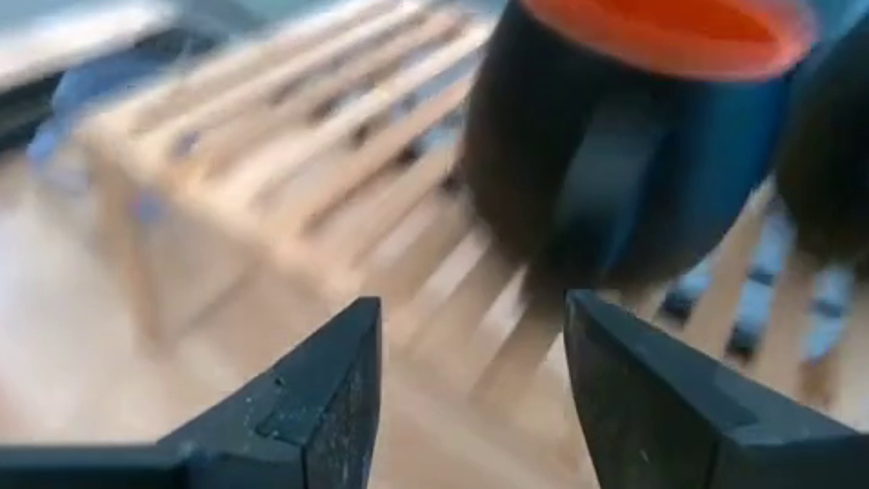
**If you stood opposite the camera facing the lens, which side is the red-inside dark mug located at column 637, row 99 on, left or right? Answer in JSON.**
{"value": "left"}

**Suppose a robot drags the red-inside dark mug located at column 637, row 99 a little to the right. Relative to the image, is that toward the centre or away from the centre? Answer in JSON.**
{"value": "away from the centre"}

